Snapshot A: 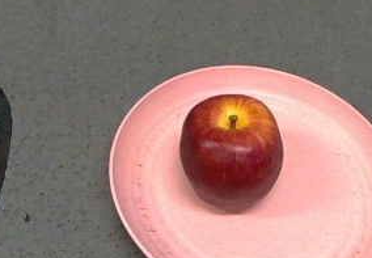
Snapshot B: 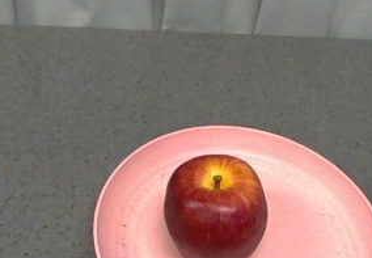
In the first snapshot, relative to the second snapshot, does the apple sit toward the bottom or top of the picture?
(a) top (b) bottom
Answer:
(a)
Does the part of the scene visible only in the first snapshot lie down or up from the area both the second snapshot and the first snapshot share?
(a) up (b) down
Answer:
(b)
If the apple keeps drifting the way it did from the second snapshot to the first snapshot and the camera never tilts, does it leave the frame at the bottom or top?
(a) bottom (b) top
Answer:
(b)
